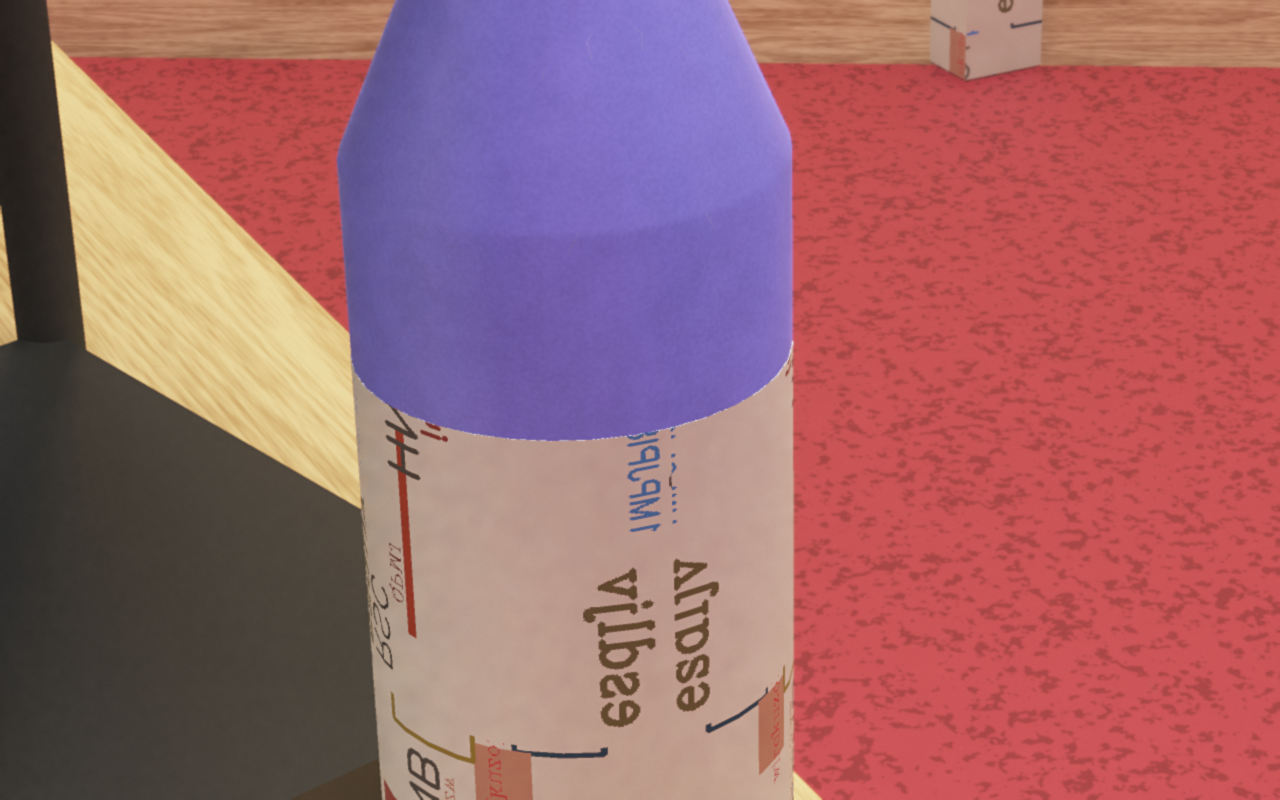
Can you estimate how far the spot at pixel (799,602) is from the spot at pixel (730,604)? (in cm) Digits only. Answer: 156
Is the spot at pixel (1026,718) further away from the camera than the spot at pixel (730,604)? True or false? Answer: true
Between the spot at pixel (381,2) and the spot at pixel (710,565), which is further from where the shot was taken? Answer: spot at pixel (381,2)
